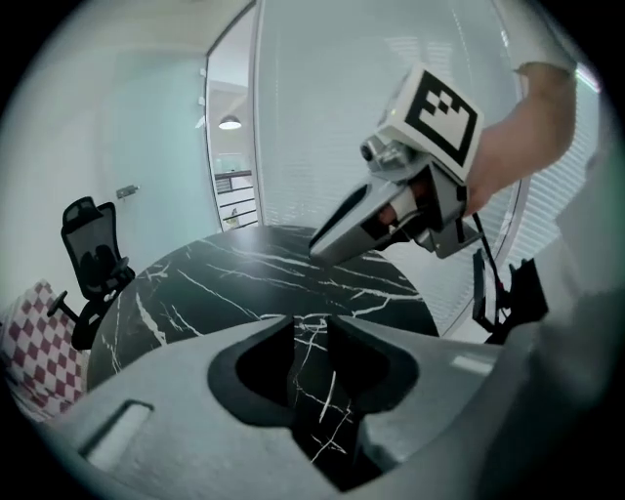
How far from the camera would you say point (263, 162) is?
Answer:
Approximately 729 millimetres
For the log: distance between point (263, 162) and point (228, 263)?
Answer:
Approximately 611 millimetres
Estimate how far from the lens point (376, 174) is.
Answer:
Approximately 135 millimetres
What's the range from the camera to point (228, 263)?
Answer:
Approximately 392 millimetres
